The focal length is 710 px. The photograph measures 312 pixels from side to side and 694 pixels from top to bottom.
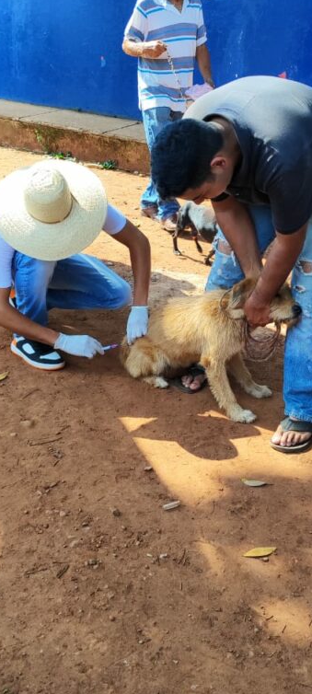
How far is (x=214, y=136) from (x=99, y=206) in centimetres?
121

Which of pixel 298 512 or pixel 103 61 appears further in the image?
pixel 103 61

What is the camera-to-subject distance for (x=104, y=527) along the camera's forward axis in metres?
2.98

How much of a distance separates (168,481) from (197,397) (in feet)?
2.72

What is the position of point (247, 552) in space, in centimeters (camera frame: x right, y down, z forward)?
(37, 83, 287)

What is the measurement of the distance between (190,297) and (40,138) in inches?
233

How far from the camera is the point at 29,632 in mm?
2502

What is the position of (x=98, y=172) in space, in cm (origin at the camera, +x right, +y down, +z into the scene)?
(-68, -208, 844)

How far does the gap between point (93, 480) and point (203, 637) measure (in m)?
0.99

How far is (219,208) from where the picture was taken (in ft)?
10.9

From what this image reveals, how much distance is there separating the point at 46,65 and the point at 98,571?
9202mm

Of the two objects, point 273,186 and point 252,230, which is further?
point 252,230

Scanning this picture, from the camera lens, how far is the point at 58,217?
352cm

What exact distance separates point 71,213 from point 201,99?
992 millimetres

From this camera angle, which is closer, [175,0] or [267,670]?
[267,670]

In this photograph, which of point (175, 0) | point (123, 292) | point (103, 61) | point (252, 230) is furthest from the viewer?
point (103, 61)

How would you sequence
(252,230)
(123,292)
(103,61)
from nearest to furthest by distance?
(252,230) < (123,292) < (103,61)

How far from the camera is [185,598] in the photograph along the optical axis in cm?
265

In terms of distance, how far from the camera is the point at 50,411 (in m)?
3.78

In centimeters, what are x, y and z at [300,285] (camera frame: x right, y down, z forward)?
(68, -29, 329)

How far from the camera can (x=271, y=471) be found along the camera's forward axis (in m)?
3.38

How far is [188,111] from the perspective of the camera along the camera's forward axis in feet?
9.63

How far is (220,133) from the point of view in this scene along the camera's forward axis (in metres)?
2.60
